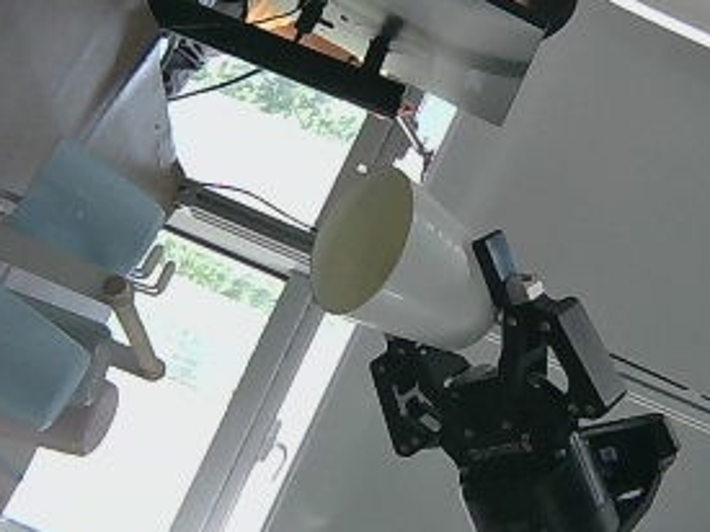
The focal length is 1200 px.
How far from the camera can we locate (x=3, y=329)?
0.740m

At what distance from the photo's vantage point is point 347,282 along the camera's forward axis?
26.89 inches

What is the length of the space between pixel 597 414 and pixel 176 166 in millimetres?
882

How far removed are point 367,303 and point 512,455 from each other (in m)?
0.129

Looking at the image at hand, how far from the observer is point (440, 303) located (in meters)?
0.670

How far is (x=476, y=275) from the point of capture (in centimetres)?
68.1

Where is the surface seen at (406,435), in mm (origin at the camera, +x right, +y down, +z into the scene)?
(34, 109, 778)

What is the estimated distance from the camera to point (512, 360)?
26.81 inches

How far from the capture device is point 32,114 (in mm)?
972

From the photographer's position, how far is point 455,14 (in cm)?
110.3

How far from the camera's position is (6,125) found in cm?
93.0

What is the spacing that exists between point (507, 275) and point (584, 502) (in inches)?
5.43

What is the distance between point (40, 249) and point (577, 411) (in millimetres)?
335

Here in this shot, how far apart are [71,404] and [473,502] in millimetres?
293

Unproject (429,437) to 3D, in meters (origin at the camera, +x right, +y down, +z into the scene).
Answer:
(0.048, 0.109, 0.765)

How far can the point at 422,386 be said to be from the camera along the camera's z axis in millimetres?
752

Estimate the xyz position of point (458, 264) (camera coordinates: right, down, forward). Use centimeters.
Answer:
(5.8, -0.1, 67.0)

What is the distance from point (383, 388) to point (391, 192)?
0.163 meters
